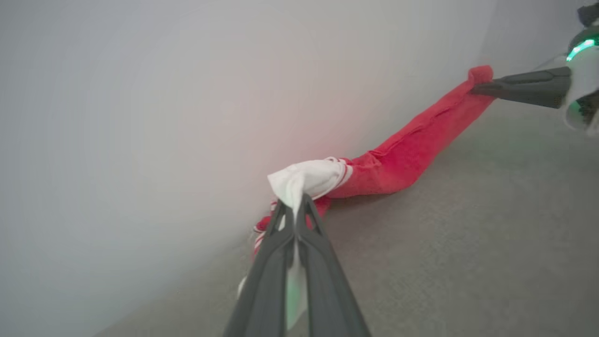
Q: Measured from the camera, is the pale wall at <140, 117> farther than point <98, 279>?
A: no
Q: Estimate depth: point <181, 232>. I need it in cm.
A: 29.7 cm
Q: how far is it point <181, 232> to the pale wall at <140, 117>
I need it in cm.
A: 15.9 cm
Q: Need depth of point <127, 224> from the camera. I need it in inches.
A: 10.1 in
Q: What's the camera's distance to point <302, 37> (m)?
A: 0.256 m
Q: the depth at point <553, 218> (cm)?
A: 20.0 cm
